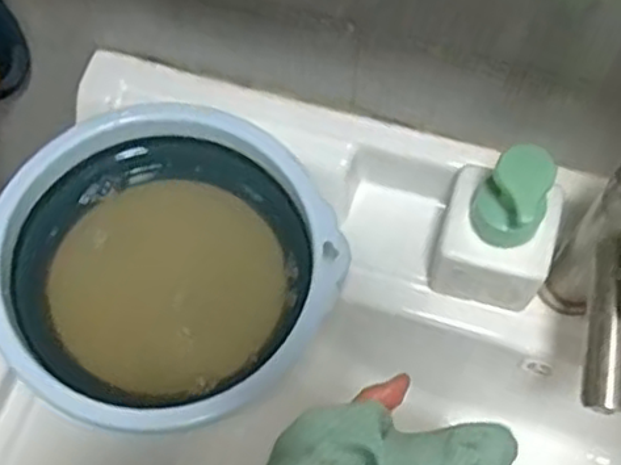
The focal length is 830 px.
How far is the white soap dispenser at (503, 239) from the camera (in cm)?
56.5
